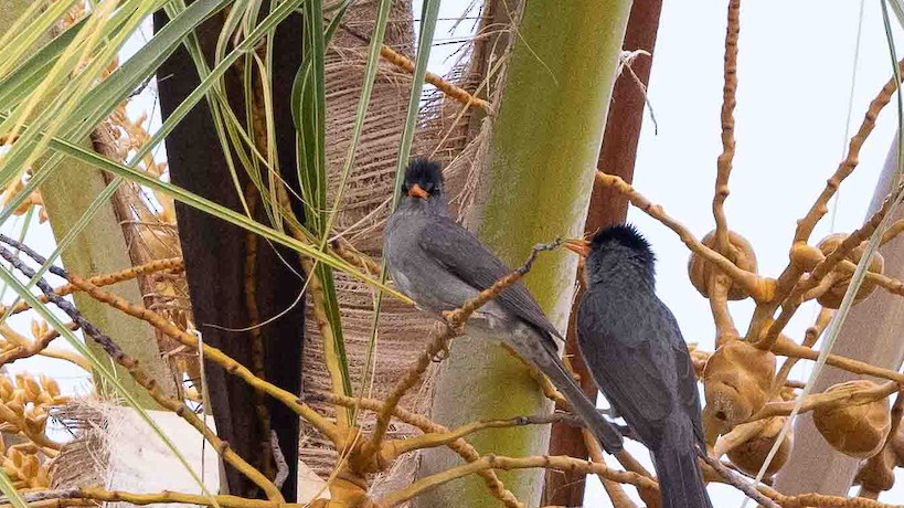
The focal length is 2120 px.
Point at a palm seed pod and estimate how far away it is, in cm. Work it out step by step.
Pixel: (735, 385)
Opposite edges: (711, 441), (751, 346)
Size in pixels = √((751 - 711)² + (441 - 346)²) = 103 px
Real size ≈ 6.3 cm
Distance from the camera = focal length · real size / size in pixels = 2120 · 6.3 / 103 = 129.7 cm
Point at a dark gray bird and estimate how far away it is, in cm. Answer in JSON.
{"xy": [647, 379], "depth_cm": 149.1}
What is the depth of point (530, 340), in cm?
132.0
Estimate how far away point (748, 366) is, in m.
1.288
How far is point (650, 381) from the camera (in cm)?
149.1
